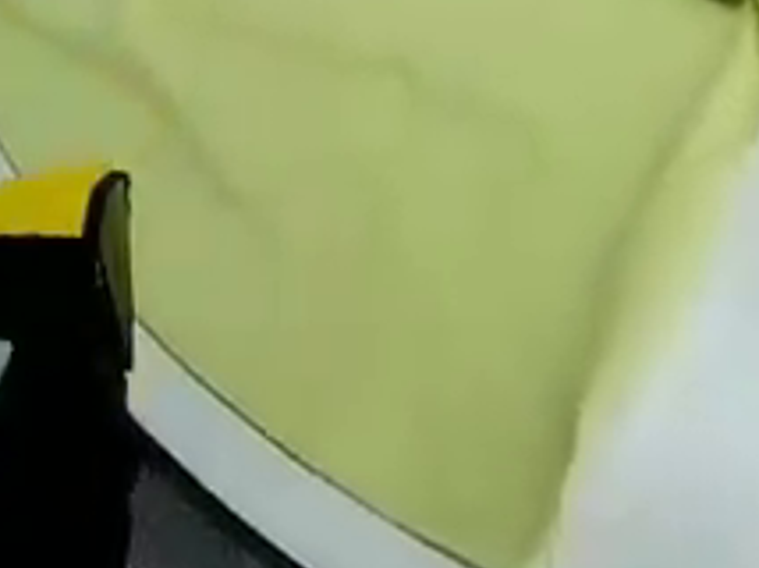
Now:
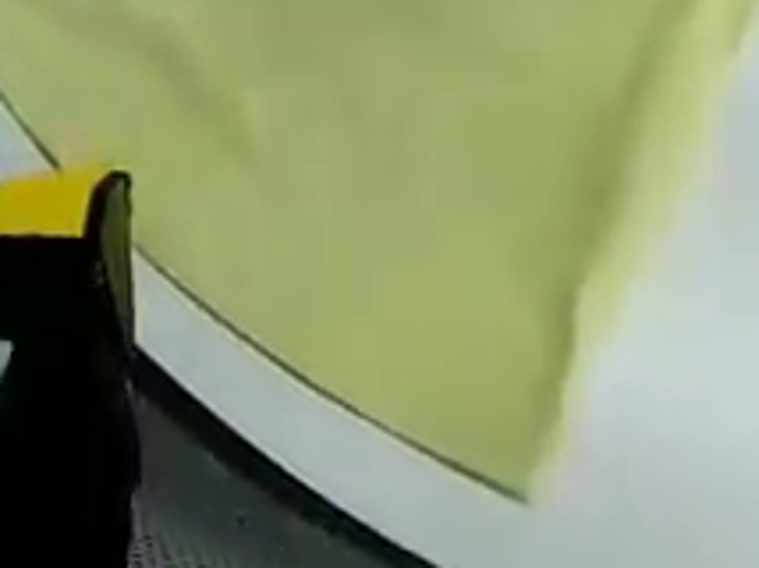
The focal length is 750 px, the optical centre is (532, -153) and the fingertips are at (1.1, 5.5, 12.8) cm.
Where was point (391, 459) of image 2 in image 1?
[386, 544]
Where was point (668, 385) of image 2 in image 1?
[676, 481]
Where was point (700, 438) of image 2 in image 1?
[700, 536]
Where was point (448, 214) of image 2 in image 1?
[452, 297]
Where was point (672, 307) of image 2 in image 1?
[682, 411]
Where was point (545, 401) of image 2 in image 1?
[545, 497]
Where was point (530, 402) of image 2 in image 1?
[529, 497]
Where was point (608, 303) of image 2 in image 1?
[615, 403]
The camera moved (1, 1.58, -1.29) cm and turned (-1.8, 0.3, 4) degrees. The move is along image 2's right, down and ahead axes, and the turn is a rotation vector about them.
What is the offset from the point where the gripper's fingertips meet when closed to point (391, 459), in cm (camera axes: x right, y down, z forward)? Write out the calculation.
Same point in image 1: (386, 544)
Lens distortion: too large to triangulate
Depth ~ 14.2 cm
Right of the camera ~ -3.6 cm
Down from the camera ~ 15.7 cm
Offset = (right, down, depth) - fingertips = (-3.6, 15.7, 14.2) - (1.1, 5.5, 12.8) = (-4.7, 10.2, 1.4) cm
Would closing now pinch that exact spot? no
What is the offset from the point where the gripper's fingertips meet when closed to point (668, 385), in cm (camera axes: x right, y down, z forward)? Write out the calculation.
Same point in image 1: (676, 481)
Lens distortion: too large to triangulate
Depth ~ 15.8 cm
Right of the camera ~ 3.6 cm
Down from the camera ~ 14.2 cm
Offset = (right, down, depth) - fingertips = (3.6, 14.2, 15.8) - (1.1, 5.5, 12.8) = (2.5, 8.7, 3.0) cm
Would closing now pinch that exact spot? no
